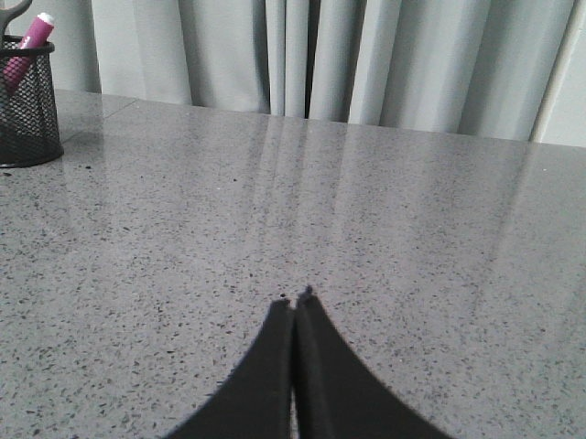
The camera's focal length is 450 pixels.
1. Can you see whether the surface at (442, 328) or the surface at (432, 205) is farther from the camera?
The surface at (432, 205)
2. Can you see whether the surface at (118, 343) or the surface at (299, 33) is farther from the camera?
The surface at (299, 33)
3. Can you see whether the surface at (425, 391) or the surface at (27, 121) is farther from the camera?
The surface at (27, 121)
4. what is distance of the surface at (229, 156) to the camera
Roughly 46.7 centimetres
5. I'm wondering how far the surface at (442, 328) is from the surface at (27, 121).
Roughly 36.8 centimetres
